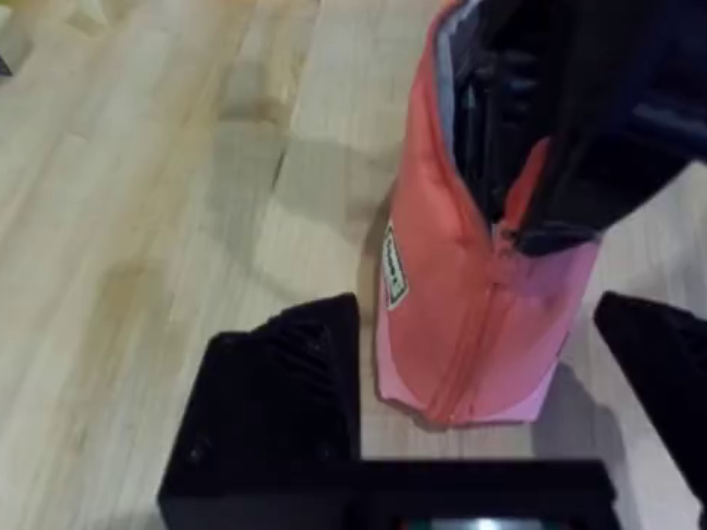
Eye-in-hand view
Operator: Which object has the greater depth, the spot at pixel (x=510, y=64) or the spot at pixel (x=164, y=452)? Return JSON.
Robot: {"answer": "spot at pixel (x=164, y=452)"}
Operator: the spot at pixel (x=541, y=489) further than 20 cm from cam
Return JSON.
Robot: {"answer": false}
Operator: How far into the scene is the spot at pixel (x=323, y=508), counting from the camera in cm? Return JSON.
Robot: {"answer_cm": 10.7}
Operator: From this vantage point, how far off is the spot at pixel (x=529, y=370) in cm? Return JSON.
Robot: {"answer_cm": 21.2}
